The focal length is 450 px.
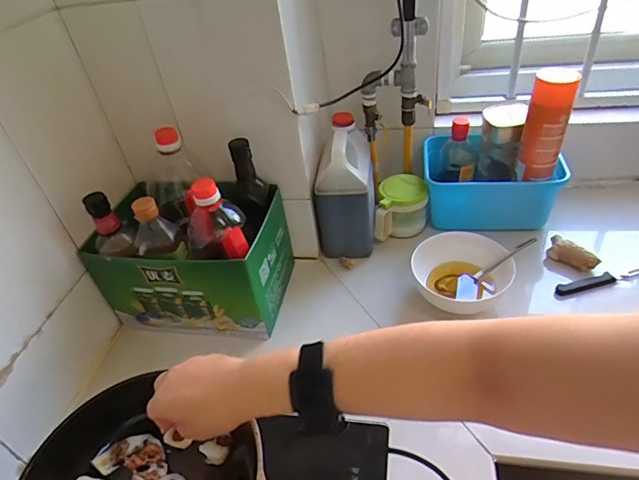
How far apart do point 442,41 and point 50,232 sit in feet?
2.37

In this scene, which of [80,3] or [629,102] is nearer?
[80,3]

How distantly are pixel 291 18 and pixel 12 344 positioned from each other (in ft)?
1.86

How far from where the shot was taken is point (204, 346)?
2.406ft

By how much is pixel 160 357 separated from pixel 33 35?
50.9cm

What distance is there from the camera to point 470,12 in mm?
819

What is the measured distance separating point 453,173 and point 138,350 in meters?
0.64

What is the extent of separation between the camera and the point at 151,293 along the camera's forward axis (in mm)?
679

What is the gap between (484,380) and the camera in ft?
1.04

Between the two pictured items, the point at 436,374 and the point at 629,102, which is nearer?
the point at 436,374

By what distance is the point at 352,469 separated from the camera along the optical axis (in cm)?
53.2

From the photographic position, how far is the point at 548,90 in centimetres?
69.4

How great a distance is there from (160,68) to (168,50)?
34 millimetres

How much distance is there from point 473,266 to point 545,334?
1.547 feet

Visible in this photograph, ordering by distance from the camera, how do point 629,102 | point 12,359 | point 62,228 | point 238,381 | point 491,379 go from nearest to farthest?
1. point 491,379
2. point 238,381
3. point 12,359
4. point 62,228
5. point 629,102

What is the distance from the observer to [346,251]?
811 millimetres

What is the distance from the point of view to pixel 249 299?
653 mm

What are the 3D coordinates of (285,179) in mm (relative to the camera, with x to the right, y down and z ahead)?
(-56, -99, 737)

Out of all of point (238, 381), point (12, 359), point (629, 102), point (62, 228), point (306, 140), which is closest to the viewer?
point (238, 381)

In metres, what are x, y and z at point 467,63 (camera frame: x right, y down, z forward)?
(0.316, -0.377, 0.957)

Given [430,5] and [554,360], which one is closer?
[554,360]

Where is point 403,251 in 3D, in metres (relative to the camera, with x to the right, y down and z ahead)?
(0.158, 0.021, 0.845)

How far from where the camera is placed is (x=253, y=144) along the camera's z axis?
0.70 metres
